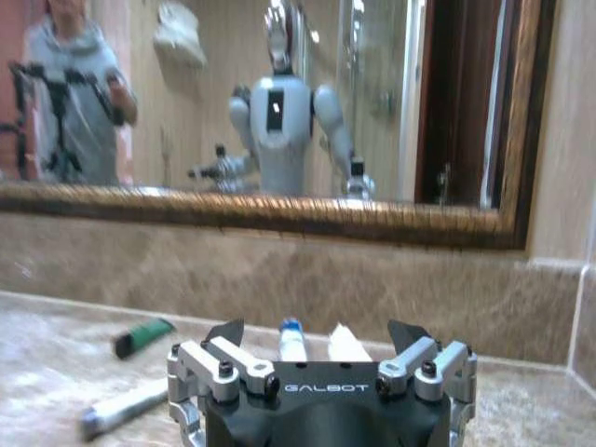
Query: Estimate how far from the lens the spot at pixel <238, 81> is.
Result: Somewhere near 8.8 feet.
Query: Find the distance between the spot at pixel <133, 414> and the spot at pixel <146, 47>.
Result: approx 7.7 feet
Query: Checking: how far is the spot at pixel <301, 126> from my camera right now?
Result: I'd estimate 4.4 feet.
Query: Quick check: how far is the spot at pixel <405, 111> from the spot at pixel <238, 81>?
Result: About 4.8 feet, straight-line.
Query: Between the spot at pixel <435, 34> and the spot at pixel <301, 126>, what's the distance?
Result: I get 2.4 feet.
Query: The spot at pixel <146, 47> vs the spot at pixel <60, 291>: is the first one nearer the camera?
Result: nope
